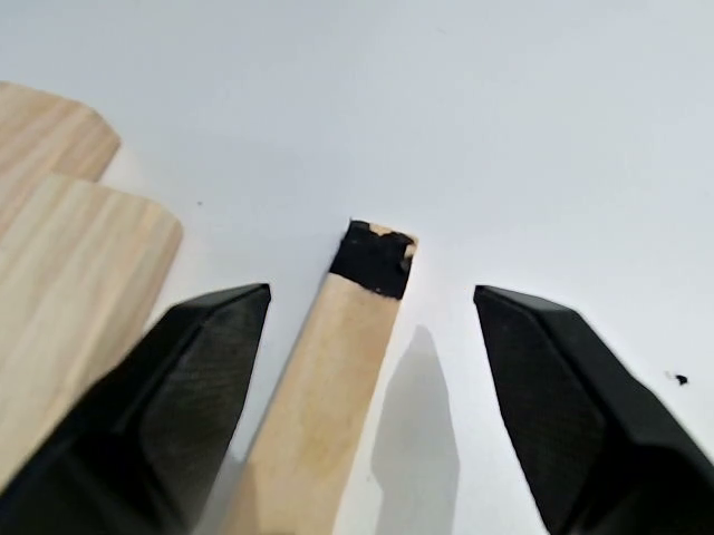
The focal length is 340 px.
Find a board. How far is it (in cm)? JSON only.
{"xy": [298, 465], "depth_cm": 8.8}
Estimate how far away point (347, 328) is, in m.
0.106
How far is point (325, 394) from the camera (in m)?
0.097
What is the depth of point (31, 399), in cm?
7.6
